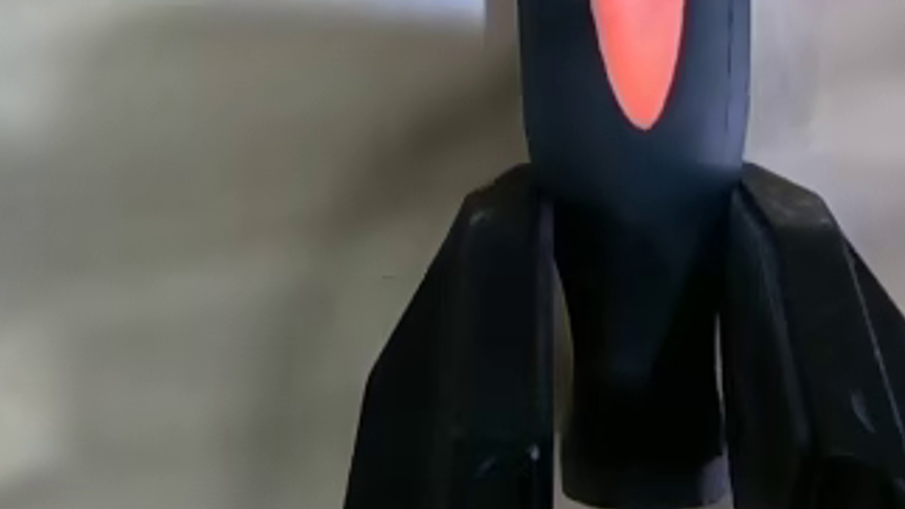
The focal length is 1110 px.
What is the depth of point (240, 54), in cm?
12.0
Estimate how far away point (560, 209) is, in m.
0.11
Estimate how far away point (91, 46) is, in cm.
11.8
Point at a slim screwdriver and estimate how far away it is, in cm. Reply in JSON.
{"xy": [630, 1], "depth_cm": 10.4}
